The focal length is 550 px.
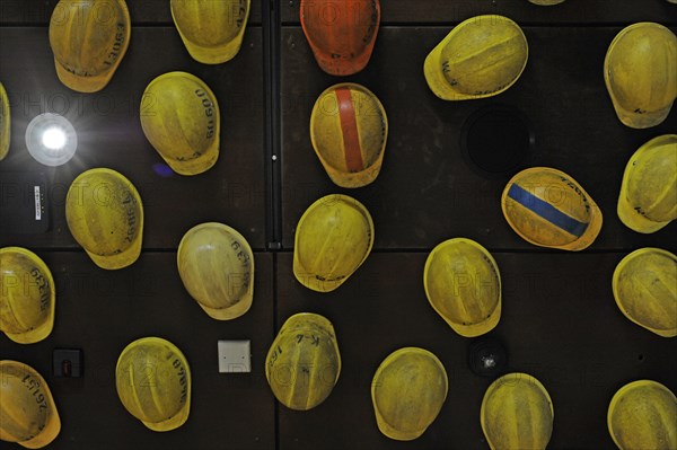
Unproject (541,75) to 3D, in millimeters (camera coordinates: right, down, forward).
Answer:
(640, -474, 1725)

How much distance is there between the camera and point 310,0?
1555 mm

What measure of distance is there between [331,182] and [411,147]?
0.92 feet

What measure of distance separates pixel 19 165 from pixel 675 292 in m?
2.05

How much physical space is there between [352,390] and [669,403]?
984mm

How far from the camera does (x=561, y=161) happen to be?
68.6 inches

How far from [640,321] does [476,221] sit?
0.58m

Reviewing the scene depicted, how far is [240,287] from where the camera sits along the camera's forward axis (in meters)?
1.67

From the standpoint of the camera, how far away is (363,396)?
5.92ft

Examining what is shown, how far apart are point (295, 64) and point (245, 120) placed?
0.23 m

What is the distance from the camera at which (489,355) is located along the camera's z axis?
1753 mm

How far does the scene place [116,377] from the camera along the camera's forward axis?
5.71ft

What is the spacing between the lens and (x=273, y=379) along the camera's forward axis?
5.37 ft

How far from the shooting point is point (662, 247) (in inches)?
68.7

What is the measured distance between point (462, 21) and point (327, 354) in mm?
1108

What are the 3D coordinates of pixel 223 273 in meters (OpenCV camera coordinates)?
(-0.34, 0.14, 1.61)

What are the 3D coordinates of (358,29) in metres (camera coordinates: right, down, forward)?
(0.06, -0.55, 1.54)

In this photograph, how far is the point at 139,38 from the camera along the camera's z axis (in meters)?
1.71
